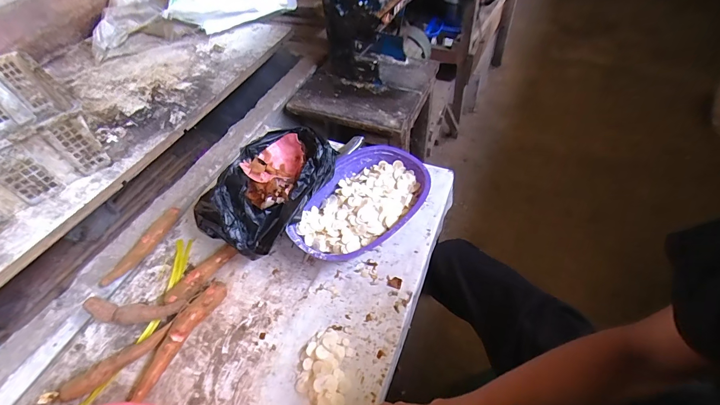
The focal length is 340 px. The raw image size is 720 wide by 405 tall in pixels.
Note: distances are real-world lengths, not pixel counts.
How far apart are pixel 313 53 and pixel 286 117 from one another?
288 millimetres

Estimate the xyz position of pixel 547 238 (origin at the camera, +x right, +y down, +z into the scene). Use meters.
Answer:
(0.810, 0.158, 1.460)

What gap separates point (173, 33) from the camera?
48.25 inches

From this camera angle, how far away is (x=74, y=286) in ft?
2.178

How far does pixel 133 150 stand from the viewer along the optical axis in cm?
88.4

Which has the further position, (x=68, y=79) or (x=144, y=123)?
(x=68, y=79)

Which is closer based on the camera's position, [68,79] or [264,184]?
[264,184]

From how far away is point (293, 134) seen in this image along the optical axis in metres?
0.714

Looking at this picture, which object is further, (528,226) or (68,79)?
(528,226)

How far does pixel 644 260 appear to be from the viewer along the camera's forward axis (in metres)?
1.328

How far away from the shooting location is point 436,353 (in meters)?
1.074

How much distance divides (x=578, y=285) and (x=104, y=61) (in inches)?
77.24

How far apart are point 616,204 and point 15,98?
2.264m

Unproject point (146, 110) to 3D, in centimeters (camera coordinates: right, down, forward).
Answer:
(-63.2, -27.1, 99.8)

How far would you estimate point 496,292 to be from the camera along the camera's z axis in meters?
0.587

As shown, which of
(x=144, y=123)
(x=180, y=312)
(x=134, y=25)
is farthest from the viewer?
(x=134, y=25)

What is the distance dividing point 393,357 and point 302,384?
147 mm

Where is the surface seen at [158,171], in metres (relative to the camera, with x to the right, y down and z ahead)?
(-1.002, -0.156, 1.683)

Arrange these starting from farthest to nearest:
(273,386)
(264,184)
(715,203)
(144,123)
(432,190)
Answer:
(715,203) → (144,123) → (432,190) → (264,184) → (273,386)

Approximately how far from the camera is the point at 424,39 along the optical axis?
1323 millimetres

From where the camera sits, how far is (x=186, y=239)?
28.56 inches

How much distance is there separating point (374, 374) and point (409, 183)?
0.363 m

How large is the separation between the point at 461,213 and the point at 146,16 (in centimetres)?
146.2
